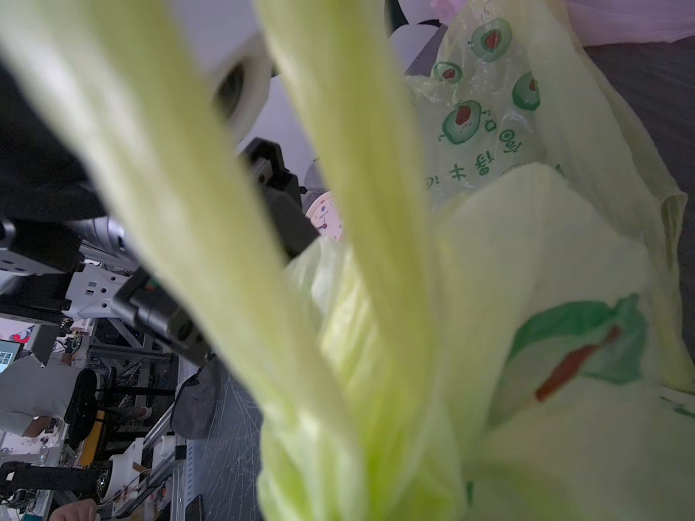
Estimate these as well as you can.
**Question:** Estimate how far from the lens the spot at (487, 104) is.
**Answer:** 38.7 centimetres.

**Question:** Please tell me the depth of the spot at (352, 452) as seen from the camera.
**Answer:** 6.3 centimetres.

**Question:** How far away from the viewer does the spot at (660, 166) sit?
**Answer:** 26.2 centimetres.

